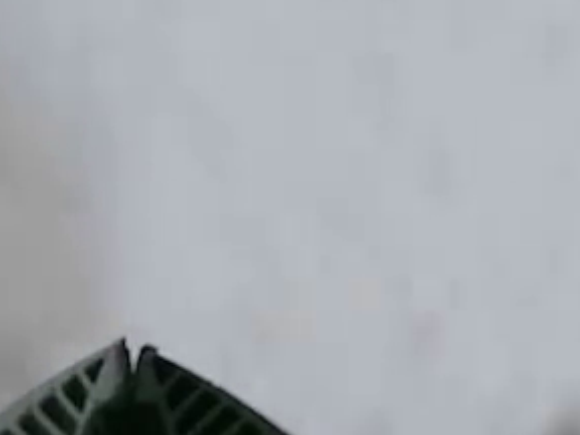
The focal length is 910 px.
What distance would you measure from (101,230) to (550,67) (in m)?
0.080

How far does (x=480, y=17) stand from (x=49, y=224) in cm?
7.7

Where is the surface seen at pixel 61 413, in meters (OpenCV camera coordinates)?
(-0.027, 0.024, 0.107)

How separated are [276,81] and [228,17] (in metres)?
0.012

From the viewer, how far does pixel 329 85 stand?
0.478 ft

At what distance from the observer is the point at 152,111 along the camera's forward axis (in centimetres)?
13.7

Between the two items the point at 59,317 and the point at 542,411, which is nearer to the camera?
the point at 59,317

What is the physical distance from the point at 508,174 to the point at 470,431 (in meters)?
0.043

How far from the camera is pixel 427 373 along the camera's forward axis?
0.490 feet

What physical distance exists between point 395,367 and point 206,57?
5.7 cm

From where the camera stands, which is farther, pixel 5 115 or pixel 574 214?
pixel 574 214

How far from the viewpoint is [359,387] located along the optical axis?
0.478ft

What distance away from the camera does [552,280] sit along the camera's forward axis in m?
0.158

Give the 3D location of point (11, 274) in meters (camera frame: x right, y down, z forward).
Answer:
(-0.040, 0.008, 0.128)

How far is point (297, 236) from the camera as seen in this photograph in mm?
144

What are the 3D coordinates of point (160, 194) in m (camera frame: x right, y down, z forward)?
(-0.019, -0.003, 0.135)

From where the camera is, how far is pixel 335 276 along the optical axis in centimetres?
14.7

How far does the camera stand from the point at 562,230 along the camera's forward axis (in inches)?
6.25

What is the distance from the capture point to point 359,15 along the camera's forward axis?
0.481 feet

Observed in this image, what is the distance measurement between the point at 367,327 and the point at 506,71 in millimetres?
48

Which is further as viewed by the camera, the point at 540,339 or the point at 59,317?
the point at 540,339
